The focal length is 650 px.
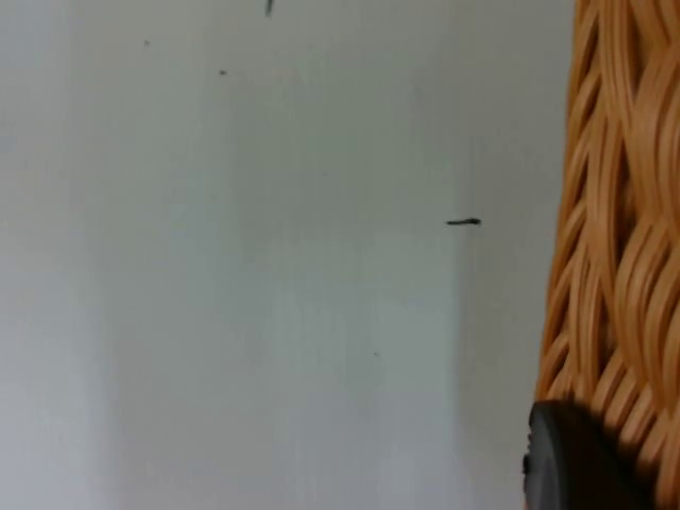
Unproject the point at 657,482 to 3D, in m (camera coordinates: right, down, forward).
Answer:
(0.052, 0.036, 0.109)

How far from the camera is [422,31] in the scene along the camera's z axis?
0.694 feet

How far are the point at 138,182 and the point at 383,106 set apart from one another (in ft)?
0.264

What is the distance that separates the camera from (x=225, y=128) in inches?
7.70

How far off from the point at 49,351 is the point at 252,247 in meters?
0.066

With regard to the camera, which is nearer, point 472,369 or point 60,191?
point 60,191

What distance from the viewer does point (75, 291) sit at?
0.622ft

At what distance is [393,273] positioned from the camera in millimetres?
226

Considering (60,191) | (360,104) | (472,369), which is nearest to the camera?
(60,191)

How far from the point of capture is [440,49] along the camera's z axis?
0.215 m

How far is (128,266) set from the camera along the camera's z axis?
193 millimetres

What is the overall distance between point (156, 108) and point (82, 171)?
0.089ft

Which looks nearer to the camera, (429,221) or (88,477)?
(88,477)

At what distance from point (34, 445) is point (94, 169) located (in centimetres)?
8.4

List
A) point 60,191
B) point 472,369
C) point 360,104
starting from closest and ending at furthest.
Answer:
point 60,191 < point 360,104 < point 472,369

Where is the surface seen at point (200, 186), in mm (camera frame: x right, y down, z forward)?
(-43, -24, 196)

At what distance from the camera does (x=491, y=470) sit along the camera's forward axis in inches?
10.27

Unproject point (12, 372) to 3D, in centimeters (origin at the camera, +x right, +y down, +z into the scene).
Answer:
(-9.5, 3.0, 18.8)

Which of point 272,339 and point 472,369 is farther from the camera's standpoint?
point 472,369

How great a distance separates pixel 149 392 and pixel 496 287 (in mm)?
128

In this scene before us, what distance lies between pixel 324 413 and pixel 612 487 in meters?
0.128

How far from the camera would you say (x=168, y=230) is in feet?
0.641

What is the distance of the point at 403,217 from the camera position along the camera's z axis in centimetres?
22.4
